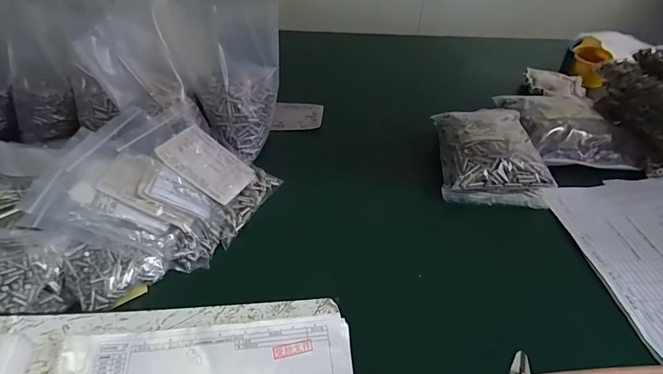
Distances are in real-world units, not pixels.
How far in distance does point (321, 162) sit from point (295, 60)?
0.21 metres

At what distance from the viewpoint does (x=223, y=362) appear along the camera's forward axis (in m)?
0.32

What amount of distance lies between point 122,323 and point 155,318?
0.090 ft

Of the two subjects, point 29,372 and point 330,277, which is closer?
point 29,372

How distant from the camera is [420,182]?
2.099ft

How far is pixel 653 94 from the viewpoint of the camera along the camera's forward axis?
1.947 ft

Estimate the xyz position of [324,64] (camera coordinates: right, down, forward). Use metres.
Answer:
(-0.014, -0.234, 0.731)

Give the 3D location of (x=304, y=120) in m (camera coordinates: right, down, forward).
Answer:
(-0.050, -0.122, 0.709)

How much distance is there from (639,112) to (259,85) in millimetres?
617

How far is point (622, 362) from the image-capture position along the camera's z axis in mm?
417

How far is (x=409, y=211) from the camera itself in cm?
65.9

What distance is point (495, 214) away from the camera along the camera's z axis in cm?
54.9

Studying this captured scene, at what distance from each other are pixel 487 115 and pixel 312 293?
1.481ft

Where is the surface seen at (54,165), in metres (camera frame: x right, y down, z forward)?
(-0.304, -0.024, 0.419)

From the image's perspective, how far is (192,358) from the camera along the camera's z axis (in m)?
0.32

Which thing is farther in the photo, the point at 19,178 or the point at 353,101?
the point at 353,101

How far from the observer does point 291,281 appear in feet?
2.47

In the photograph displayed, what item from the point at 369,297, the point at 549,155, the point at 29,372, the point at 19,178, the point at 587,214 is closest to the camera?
the point at 29,372

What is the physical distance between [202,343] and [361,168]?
458 mm

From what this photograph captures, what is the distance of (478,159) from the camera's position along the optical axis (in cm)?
53.3

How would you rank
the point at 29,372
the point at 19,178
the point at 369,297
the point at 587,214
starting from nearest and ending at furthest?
the point at 29,372 → the point at 19,178 → the point at 587,214 → the point at 369,297

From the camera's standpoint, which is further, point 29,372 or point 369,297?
point 369,297

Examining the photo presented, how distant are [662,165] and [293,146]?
0.60m
